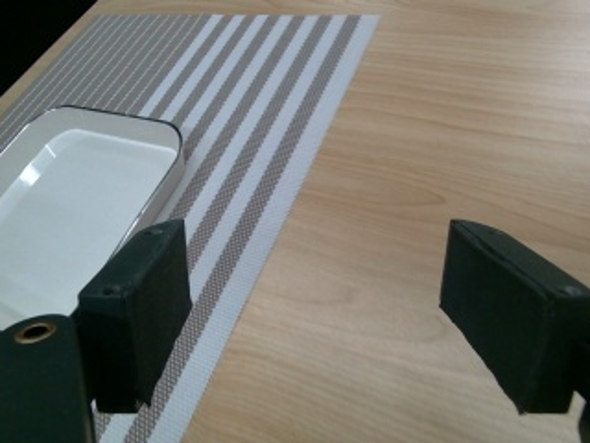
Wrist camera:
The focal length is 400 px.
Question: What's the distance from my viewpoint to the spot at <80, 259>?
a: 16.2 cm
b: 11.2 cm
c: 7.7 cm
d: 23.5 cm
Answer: d: 23.5 cm

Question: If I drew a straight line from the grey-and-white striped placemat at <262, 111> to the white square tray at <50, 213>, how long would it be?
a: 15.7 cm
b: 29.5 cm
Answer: a: 15.7 cm

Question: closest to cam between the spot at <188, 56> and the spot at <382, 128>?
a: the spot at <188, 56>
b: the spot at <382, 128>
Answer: b: the spot at <382, 128>

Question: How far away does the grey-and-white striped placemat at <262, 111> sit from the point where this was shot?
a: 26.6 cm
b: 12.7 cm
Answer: a: 26.6 cm

